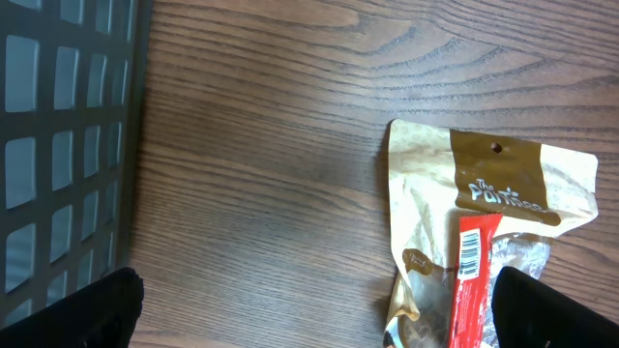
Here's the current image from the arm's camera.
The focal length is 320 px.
**How far is the dark grid-walled basket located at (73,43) laterally from where the fingertips are?**
10.4 cm left.

**How far is the tan snack pouch laterally from where the fingertips are?**
10.5 cm right.

**How far is the white barcode laterally from where the fingertips are?**
10.5 cm right.

**After a 6.9 cm push forward along its pointing axis, is the end effector still shy of the tan snack pouch? Yes or no?**
Yes.

